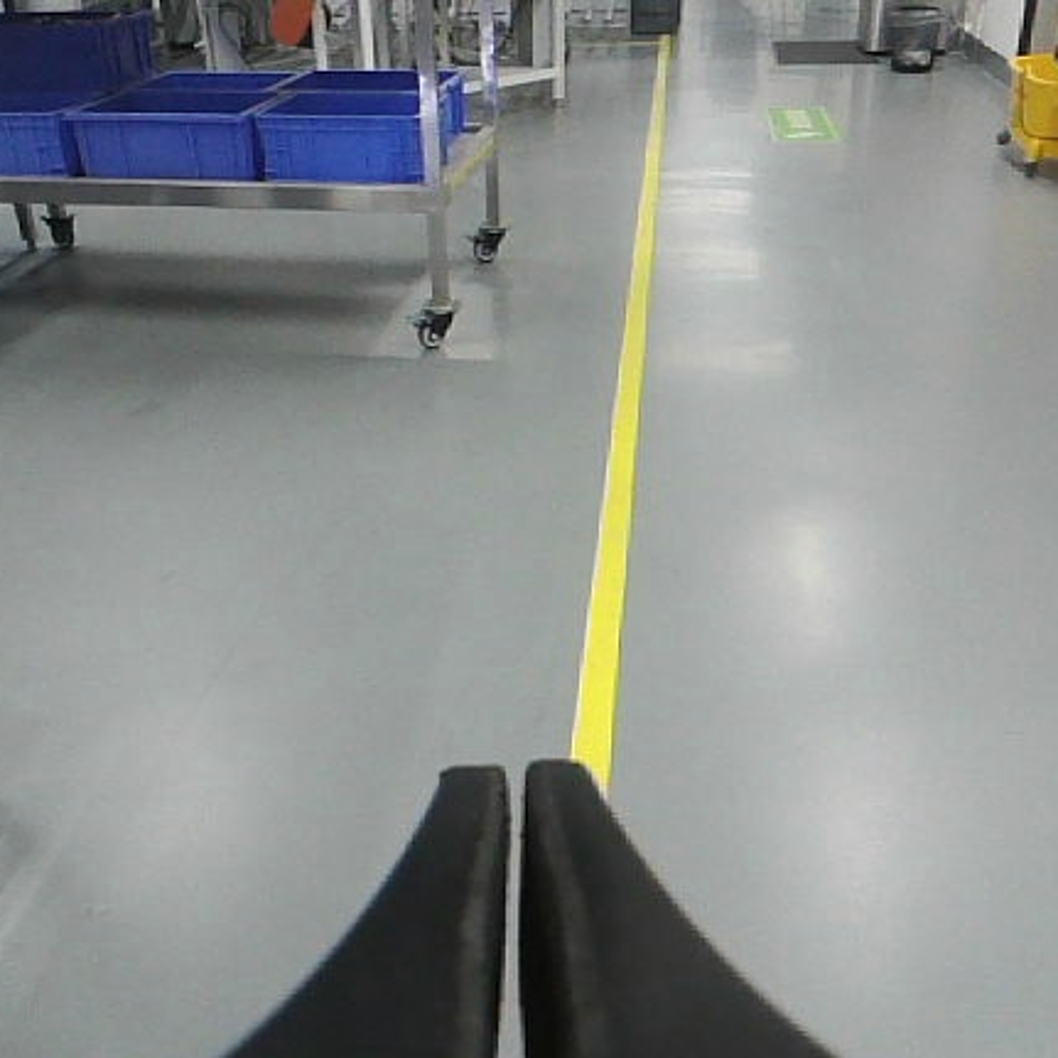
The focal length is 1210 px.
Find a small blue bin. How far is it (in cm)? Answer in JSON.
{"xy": [146, 133], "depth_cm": 296.2}
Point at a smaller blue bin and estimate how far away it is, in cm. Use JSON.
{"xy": [357, 136], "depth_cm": 288.6}
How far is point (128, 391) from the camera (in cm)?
282.6
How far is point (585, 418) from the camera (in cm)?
262.8
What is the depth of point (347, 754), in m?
1.671
